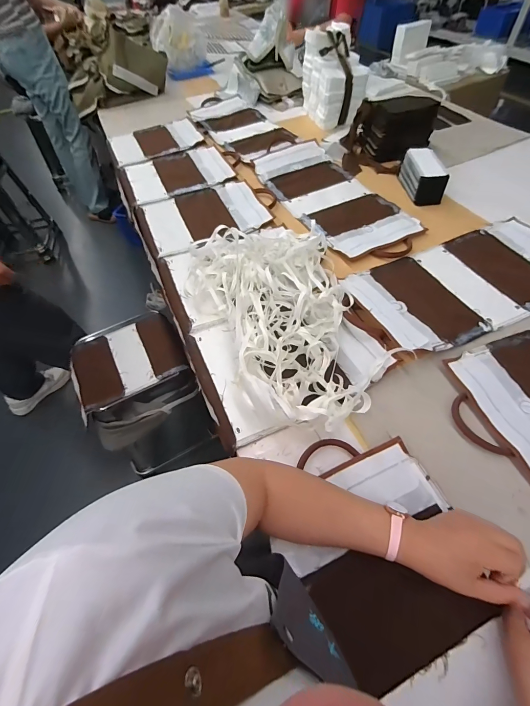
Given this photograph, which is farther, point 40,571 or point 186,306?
point 186,306

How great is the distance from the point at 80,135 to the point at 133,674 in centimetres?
258.3

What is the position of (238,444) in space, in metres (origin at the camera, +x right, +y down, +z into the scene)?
(-0.041, 0.141, 0.501)

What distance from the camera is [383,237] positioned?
2.560ft

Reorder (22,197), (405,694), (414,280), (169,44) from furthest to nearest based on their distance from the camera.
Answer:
(22,197), (169,44), (414,280), (405,694)

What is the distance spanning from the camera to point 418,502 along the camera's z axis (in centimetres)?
44.4

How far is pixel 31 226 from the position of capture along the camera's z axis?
75.71 inches

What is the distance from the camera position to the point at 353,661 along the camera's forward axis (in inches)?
13.93

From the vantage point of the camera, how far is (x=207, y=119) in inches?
48.65

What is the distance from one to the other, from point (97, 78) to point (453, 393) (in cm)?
172.3

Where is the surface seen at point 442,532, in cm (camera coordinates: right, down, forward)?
(20.4, 20.6, 37.3)

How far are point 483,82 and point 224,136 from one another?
1.27 m

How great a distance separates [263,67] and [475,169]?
3.064ft

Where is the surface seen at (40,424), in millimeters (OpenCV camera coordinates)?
(-987, 314, 1431)

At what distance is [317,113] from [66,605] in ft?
4.75

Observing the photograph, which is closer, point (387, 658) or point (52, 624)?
point (52, 624)

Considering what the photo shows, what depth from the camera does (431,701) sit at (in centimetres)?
33.2

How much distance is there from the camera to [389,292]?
0.69 meters

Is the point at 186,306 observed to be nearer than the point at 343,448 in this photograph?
No

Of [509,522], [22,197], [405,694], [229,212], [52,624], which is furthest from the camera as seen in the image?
[22,197]

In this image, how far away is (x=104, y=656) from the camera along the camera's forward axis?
0.14 meters

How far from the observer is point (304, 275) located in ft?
2.26

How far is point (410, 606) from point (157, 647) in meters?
0.34
